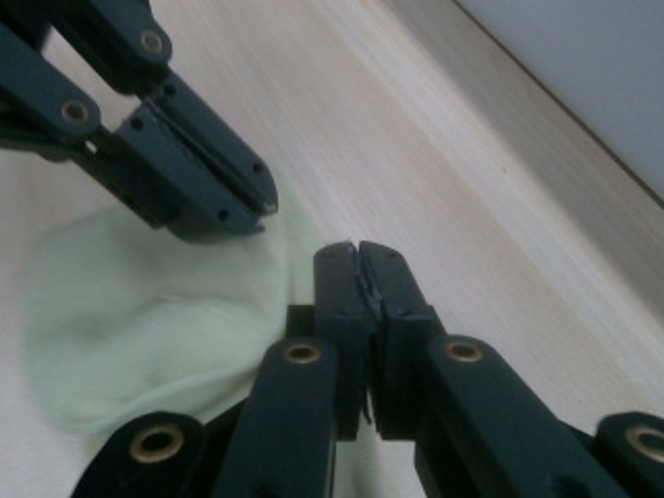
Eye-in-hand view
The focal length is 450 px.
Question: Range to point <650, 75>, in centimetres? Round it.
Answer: 14 centimetres

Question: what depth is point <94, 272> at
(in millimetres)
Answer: 149 millimetres

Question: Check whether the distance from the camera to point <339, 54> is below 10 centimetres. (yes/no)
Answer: no

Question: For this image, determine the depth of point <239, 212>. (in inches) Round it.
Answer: 4 inches

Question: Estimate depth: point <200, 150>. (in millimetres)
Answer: 107 millimetres

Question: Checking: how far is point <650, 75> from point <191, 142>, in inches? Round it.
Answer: 5 inches

